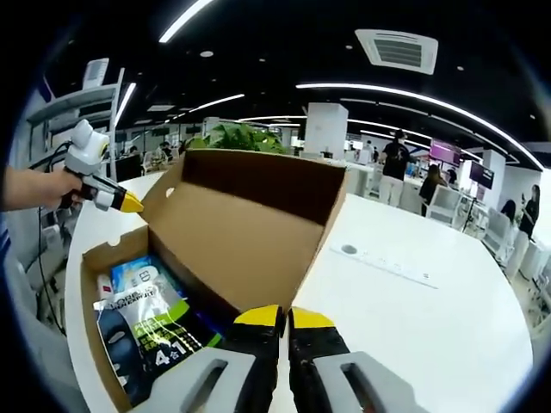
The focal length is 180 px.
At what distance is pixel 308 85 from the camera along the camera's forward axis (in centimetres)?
328.3

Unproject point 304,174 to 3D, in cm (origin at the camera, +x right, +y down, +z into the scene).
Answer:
(2.3, -5.1, 19.1)

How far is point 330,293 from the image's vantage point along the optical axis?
0.29m

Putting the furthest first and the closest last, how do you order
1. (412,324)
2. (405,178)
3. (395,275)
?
(405,178), (395,275), (412,324)

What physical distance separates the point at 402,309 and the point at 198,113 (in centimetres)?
710.2

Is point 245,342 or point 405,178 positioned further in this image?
point 405,178

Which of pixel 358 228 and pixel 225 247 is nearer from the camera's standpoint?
pixel 225 247

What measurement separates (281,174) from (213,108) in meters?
6.75

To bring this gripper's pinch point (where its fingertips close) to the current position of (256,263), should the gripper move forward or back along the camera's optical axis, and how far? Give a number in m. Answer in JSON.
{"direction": "forward", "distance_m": 0.049}

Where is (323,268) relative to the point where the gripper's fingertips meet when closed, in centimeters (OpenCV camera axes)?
(6.9, 4.0, 22.5)

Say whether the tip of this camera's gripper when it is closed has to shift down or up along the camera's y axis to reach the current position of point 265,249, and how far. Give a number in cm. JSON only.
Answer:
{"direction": "up", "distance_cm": 2.6}

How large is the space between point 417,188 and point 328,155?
309.9cm

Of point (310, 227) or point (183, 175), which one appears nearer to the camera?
point (310, 227)

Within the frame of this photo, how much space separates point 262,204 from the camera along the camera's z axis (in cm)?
21.8

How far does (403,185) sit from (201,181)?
2.86 metres

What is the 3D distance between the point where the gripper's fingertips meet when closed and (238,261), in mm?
79

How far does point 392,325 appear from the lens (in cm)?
21.6

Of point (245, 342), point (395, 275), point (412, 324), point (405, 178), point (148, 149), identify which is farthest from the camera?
point (148, 149)

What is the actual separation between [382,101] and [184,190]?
557.5 centimetres

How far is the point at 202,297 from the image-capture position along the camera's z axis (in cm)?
18.3

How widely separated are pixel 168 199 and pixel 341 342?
1.071ft

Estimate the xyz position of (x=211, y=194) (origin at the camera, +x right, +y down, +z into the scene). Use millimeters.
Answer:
(-105, -39, 250)

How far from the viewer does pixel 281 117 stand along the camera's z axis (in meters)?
5.34

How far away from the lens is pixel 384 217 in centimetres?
67.0

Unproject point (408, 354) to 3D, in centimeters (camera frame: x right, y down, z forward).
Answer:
(17.9, 19.0, 16.1)

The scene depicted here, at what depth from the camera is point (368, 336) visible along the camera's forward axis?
8.02 inches

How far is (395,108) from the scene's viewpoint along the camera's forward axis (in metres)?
3.81
